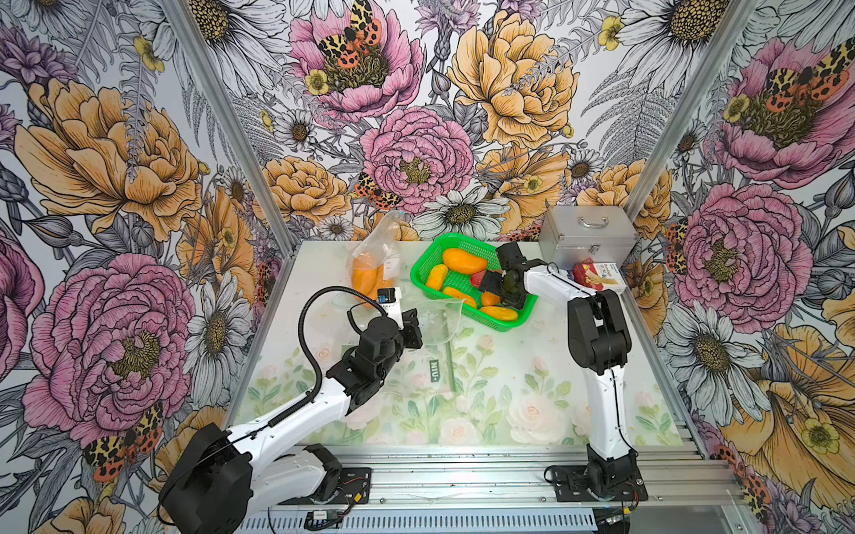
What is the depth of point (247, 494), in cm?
42.6
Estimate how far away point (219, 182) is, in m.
0.883
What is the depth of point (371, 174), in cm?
105.3
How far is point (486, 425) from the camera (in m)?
0.848
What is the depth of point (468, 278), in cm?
113.4
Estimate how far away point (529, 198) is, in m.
1.123
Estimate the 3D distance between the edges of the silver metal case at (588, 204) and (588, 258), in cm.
19.0
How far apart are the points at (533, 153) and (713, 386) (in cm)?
76.3
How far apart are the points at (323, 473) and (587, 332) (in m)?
0.549
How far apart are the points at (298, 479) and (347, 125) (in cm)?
84.5
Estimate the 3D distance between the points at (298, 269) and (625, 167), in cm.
112.4
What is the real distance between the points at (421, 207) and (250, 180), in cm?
52.6
